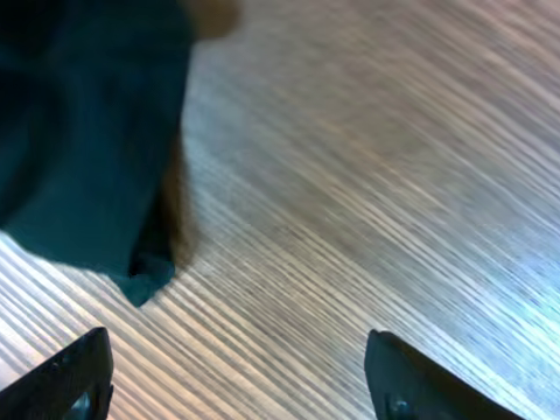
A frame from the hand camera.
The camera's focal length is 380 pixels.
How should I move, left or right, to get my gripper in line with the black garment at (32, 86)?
left
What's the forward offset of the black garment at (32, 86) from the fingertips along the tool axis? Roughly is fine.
8 centimetres
